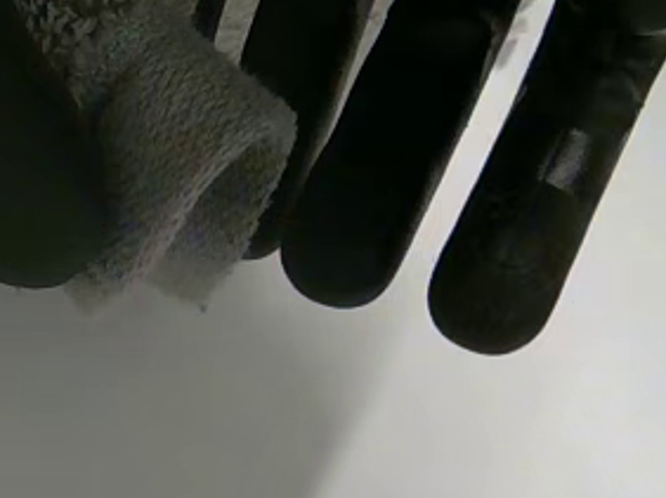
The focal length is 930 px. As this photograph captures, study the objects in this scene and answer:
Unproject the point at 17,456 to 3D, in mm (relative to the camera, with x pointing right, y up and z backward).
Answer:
(-48, -32, -136)

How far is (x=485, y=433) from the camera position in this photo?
21.5 centimetres

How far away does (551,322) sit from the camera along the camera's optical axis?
0.262 meters

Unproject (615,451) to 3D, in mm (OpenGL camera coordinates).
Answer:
(71, -52, -244)

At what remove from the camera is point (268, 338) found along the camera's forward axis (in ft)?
0.618

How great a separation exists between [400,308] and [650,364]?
9.8cm

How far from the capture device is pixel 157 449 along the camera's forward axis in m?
0.154

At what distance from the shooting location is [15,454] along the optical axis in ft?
0.445

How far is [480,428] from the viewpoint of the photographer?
215 millimetres

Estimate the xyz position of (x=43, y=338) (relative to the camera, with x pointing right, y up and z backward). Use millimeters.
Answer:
(-49, -15, -153)

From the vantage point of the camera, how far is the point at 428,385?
0.698 feet

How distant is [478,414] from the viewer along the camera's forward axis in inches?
8.57

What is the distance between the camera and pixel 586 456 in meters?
0.234
